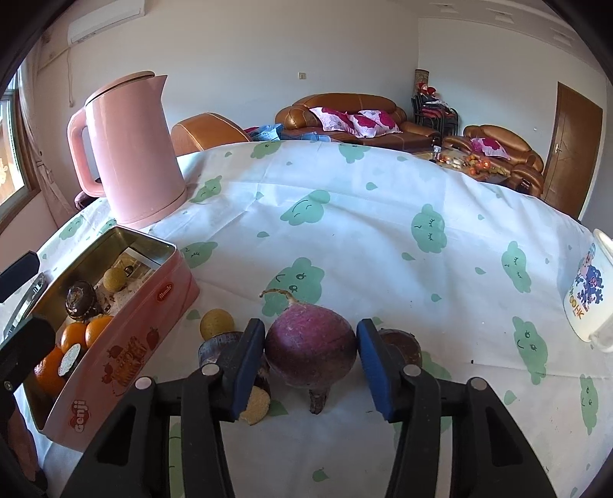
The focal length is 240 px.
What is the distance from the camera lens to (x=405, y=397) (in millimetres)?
65

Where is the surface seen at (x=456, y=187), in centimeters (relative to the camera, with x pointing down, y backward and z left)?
(-9.4, -23.7, -18.0)

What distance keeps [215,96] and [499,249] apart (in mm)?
2573

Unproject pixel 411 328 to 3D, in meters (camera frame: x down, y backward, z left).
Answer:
(0.047, -0.156, -0.075)

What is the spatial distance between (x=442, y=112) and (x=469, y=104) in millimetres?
644

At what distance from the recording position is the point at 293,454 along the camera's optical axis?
9.8 cm

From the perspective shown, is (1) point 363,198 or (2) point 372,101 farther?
(2) point 372,101

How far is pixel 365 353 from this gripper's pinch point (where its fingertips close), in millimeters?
39

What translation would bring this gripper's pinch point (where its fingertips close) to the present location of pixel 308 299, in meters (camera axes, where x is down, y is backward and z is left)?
(-0.009, -0.052, 0.001)

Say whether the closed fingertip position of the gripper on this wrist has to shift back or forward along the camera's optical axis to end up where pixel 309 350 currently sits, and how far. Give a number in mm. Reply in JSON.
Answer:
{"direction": "back", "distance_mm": 32}

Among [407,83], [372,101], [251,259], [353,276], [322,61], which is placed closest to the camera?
[353,276]

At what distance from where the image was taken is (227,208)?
295mm

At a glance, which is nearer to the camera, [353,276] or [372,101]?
[353,276]

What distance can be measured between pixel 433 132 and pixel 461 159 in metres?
1.558

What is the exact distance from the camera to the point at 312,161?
0.298m

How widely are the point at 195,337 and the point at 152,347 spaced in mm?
38

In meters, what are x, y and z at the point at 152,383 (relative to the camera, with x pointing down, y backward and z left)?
(0.043, -0.062, 0.056)

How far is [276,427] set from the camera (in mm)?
111

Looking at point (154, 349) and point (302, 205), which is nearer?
point (154, 349)

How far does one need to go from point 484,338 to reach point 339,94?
120.13 inches

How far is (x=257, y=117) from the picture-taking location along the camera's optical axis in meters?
2.176

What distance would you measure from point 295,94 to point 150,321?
2905 millimetres

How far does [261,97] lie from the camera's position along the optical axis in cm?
205.2

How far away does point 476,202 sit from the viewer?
0.742 ft

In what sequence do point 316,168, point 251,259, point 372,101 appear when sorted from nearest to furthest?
1. point 251,259
2. point 316,168
3. point 372,101

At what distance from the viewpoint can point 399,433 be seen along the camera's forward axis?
0.336 ft

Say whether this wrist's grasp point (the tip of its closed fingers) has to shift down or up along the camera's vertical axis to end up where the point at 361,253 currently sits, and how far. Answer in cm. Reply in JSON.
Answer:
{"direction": "up", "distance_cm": 4.6}
